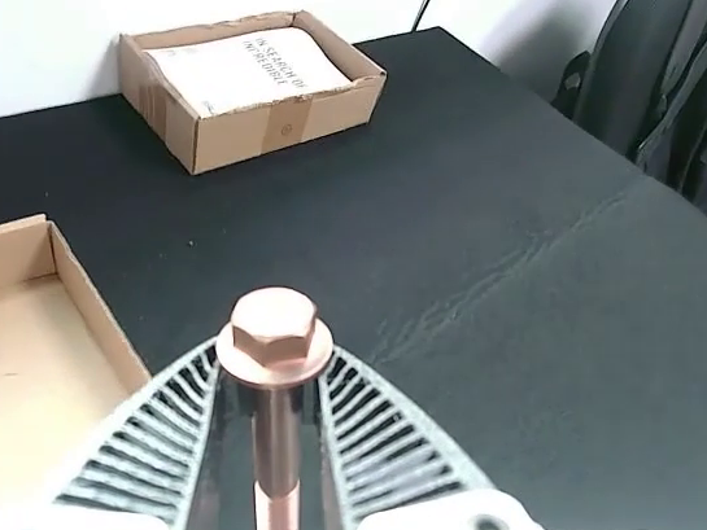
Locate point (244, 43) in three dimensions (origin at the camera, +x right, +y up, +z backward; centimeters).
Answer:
(-9.5, 19.3, -50.7)

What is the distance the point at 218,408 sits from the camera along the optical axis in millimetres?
106

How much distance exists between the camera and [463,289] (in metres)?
0.427

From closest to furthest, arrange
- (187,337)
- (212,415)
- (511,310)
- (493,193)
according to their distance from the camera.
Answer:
(212,415), (187,337), (511,310), (493,193)

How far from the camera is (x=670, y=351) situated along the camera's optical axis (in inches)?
17.56

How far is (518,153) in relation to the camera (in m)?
0.575

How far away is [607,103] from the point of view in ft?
2.869

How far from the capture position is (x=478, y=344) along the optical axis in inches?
15.69

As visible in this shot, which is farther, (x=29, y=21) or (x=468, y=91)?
(x=468, y=91)

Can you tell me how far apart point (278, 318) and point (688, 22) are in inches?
35.19

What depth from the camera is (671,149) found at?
3.103ft

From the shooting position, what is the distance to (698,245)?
0.546 m

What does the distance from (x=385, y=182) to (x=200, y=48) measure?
0.190 meters

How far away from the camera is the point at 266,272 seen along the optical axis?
1.255ft

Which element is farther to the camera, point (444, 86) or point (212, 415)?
point (444, 86)

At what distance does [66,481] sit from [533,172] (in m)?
0.534

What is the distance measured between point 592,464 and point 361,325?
16.2 cm

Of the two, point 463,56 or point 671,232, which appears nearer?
point 671,232

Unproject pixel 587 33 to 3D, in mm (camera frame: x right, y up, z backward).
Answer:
(403, 401, -1028)

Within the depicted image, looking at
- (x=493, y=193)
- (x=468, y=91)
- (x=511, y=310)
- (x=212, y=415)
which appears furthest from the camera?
(x=468, y=91)

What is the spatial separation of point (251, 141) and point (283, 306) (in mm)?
355

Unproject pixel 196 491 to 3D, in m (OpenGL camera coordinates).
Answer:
(-0.023, -0.033, -0.086)

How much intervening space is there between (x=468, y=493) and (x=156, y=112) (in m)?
0.428
